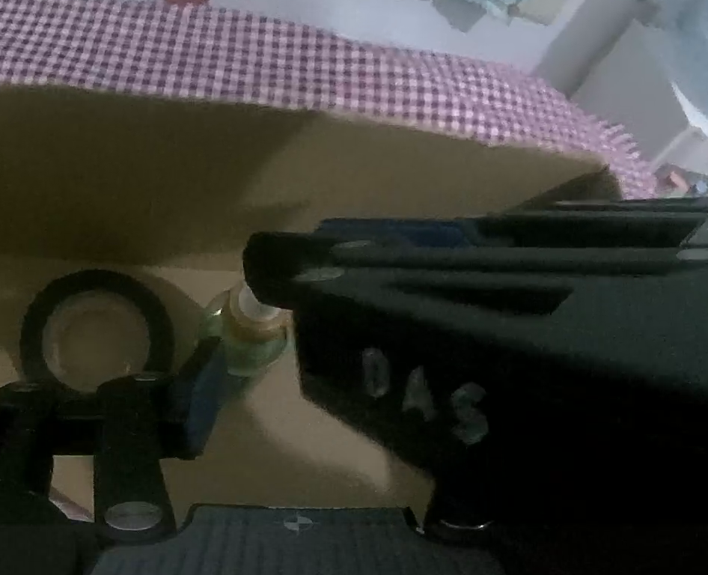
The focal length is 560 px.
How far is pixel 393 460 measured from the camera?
0.252m

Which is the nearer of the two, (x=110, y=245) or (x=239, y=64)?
(x=110, y=245)

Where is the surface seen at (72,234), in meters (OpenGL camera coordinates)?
(-0.118, 0.020, -0.216)

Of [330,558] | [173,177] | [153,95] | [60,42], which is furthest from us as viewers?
[60,42]

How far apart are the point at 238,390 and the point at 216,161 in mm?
104

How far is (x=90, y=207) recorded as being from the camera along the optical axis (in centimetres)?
20.0

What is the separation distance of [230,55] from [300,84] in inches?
1.86

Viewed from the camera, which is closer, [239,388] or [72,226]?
[72,226]

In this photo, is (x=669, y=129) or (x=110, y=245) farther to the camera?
(x=669, y=129)

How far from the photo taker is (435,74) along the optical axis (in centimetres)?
34.6

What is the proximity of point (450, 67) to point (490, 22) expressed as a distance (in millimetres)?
601

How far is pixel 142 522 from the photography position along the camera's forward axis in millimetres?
63

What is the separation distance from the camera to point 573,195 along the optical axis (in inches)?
8.87

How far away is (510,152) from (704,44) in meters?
0.774

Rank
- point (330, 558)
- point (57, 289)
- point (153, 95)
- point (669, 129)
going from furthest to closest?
point (669, 129) → point (57, 289) → point (153, 95) → point (330, 558)

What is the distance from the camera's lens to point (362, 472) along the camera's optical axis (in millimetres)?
245

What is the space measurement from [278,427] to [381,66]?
0.227 m

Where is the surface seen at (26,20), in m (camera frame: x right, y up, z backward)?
(-0.203, 0.163, -0.278)

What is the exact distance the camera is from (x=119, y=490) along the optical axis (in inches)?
2.73

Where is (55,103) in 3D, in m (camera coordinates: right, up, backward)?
(-0.091, 0.055, -0.148)

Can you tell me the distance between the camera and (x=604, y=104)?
0.913 meters

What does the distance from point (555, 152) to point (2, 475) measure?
0.668 feet

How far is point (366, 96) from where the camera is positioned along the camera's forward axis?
329 millimetres
